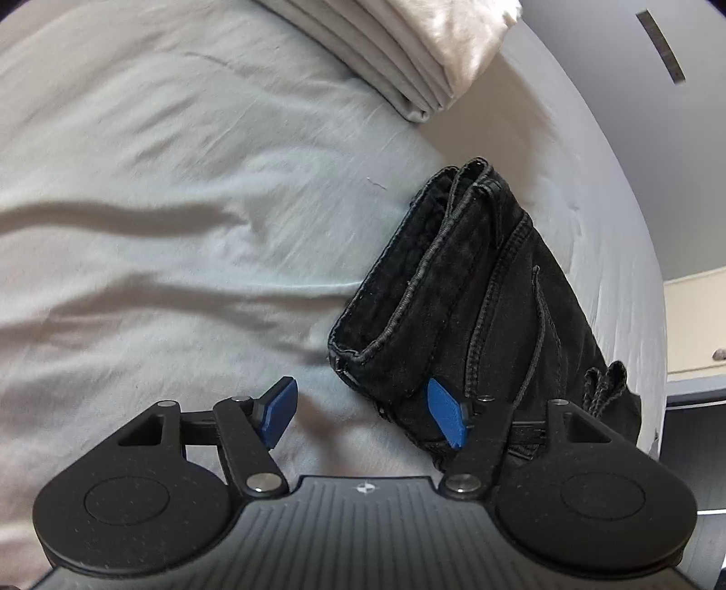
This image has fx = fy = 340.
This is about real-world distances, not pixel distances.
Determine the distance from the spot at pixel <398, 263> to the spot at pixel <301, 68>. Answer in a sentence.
They're about 0.168 metres apart.
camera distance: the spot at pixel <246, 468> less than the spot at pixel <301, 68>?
Yes.
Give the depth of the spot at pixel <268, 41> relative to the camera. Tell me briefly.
Estimated at 0.197 metres.
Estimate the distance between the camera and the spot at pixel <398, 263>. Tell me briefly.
Somewhere near 0.207 metres.
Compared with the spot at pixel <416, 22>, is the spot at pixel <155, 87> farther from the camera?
No.
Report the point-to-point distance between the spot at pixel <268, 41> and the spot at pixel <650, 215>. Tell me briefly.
About 2.310 metres apart.
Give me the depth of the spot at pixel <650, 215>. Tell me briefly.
Somewhere near 1.513 metres.
